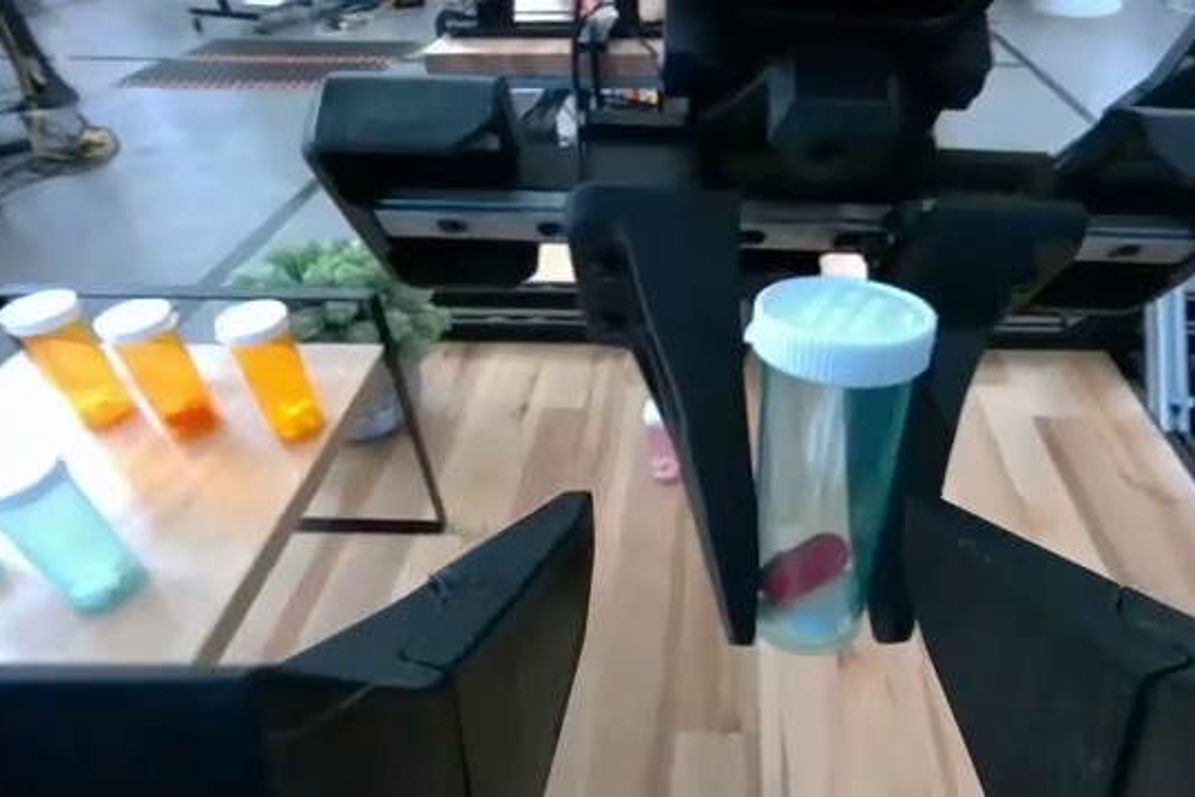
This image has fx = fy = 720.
A person stands across from the camera looking straight at it. To that person, is the orange bottle seen at 253,322 on the left or right side of the white-capped translucent green medicine bottle seen at 842,330?
right
Dragging the white-capped translucent green medicine bottle seen at 842,330 to the left in the image: away from the centre or toward the centre?
toward the centre
Which way should the orange bottle seen at 253,322 be pushed to move it toward the nearest side edge of the photo, right or left?
left
If a radar at the camera scanned the scene, which of the orange bottle seen at 253,322 or the white-capped translucent green medicine bottle seen at 842,330 would give the shorter echo delay?
the white-capped translucent green medicine bottle
